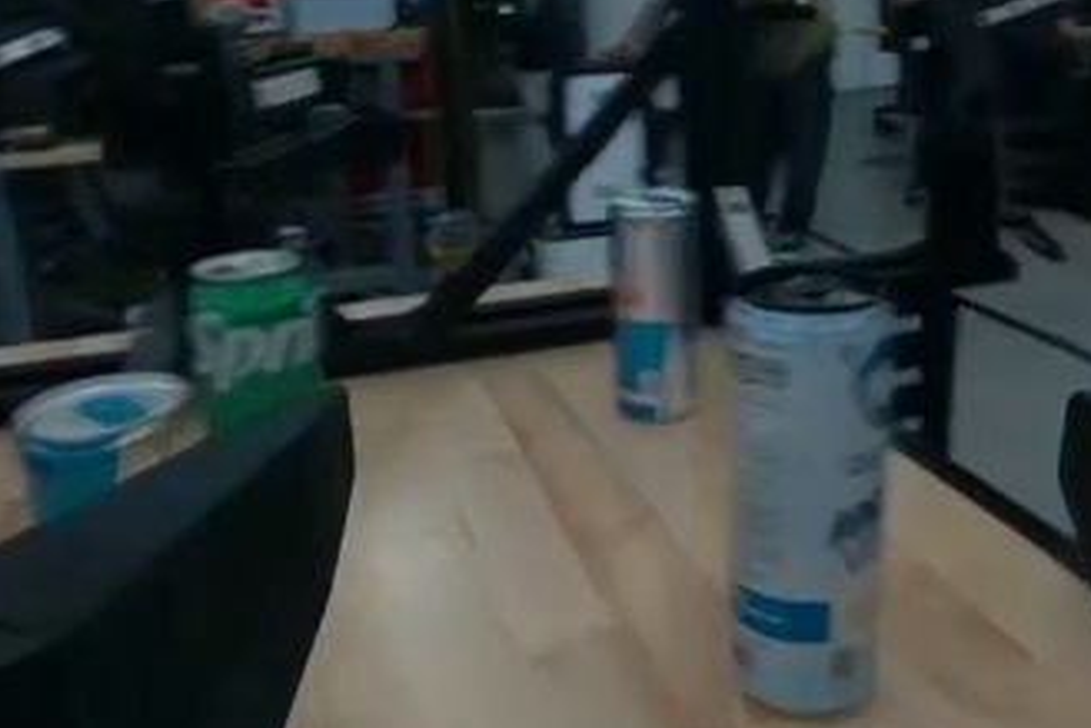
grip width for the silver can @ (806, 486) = 5.2 cm
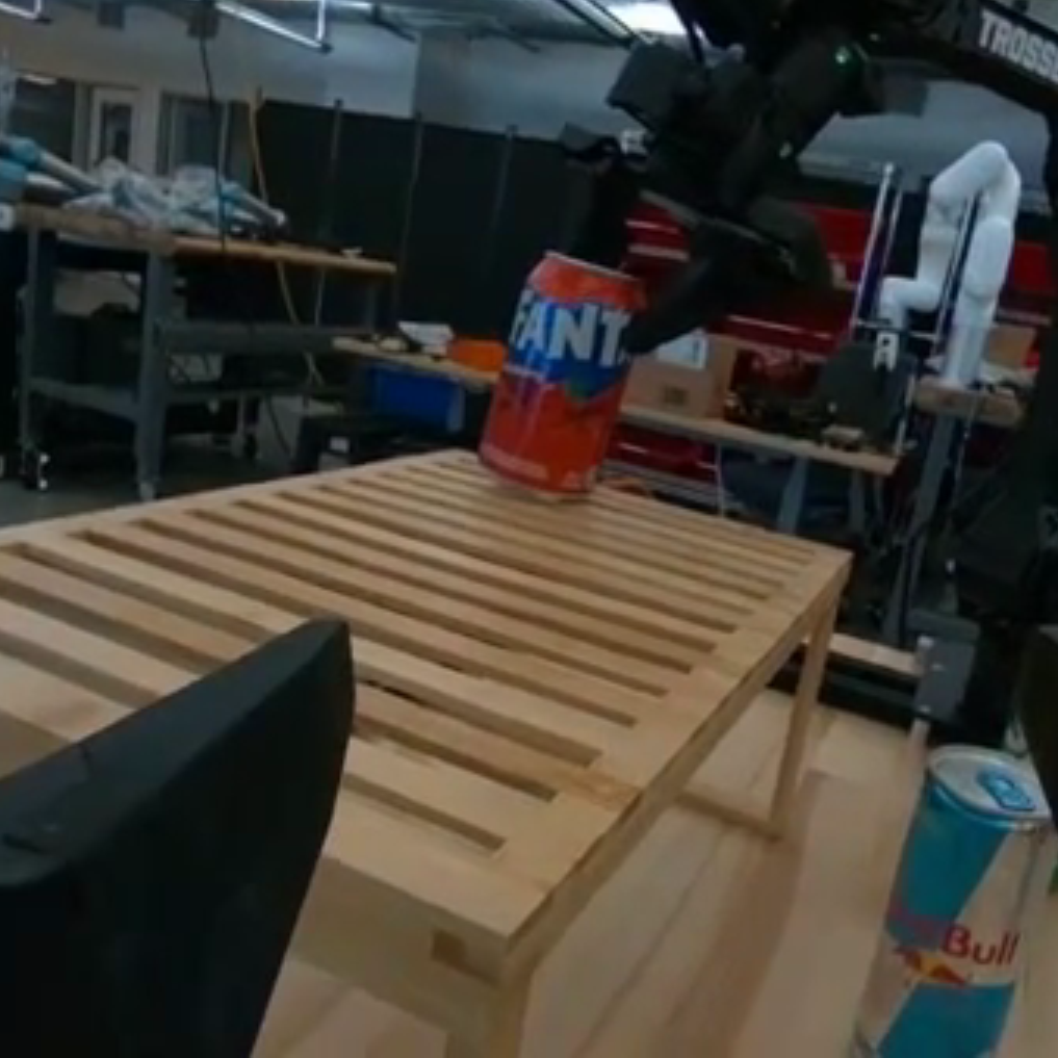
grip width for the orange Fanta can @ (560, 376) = 6.4 cm
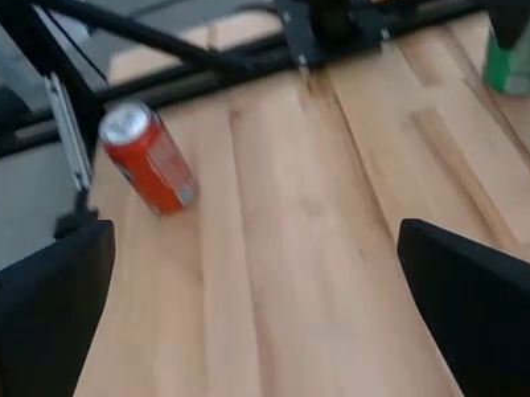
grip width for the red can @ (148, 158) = 6.2 cm
